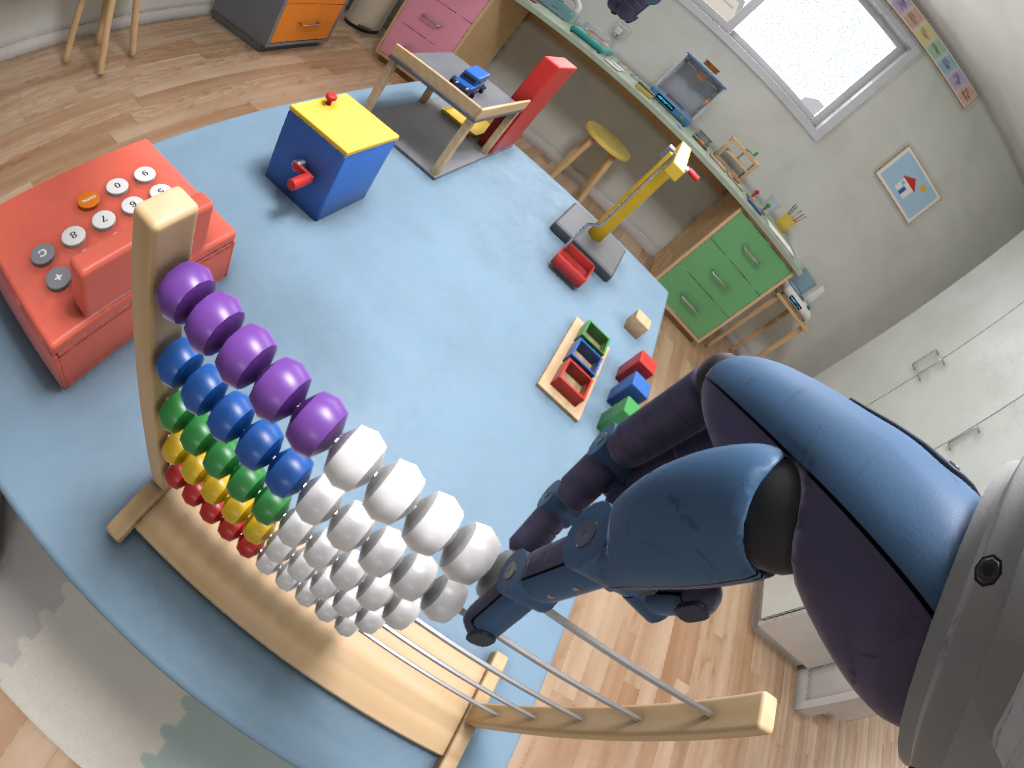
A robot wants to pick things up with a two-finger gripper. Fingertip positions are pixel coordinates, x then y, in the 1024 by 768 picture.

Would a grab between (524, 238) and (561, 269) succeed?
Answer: No

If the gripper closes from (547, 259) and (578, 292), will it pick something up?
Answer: Yes

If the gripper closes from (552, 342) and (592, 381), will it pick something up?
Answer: Yes

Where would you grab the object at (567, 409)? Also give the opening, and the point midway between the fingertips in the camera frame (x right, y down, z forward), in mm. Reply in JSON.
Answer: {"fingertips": [[548, 357], [591, 397]], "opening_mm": 90, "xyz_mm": [86, -9, 707]}

